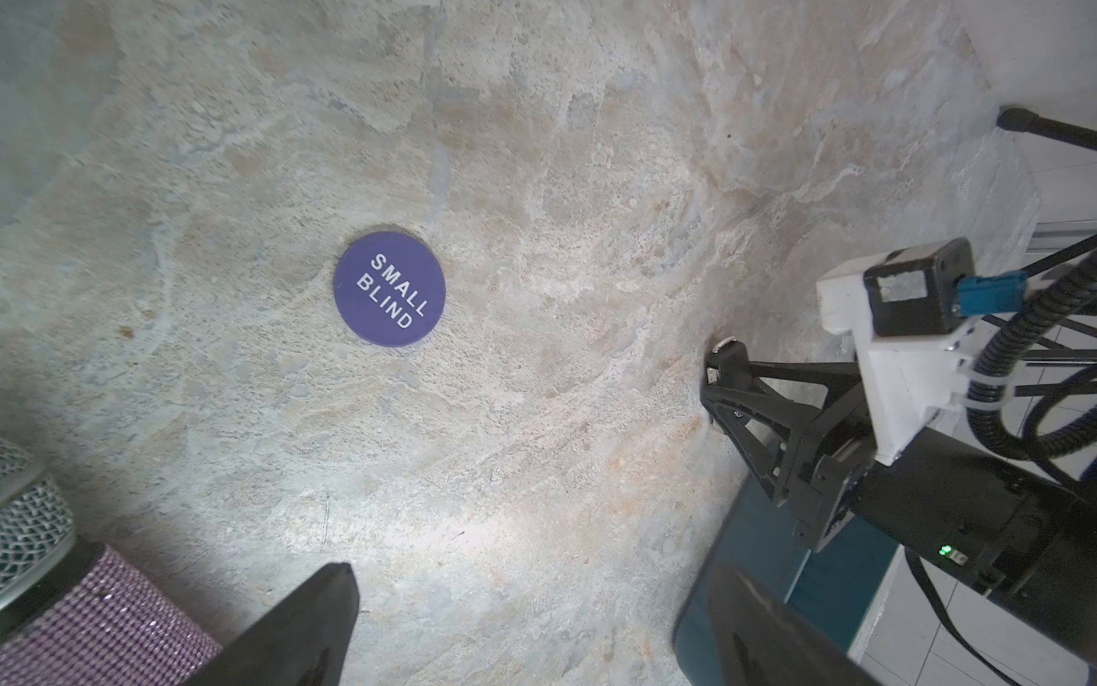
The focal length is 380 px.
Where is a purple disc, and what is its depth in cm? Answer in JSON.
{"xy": [388, 290], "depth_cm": 16.8}
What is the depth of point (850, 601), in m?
0.353
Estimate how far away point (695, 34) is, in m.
0.215
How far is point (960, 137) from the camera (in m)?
0.376
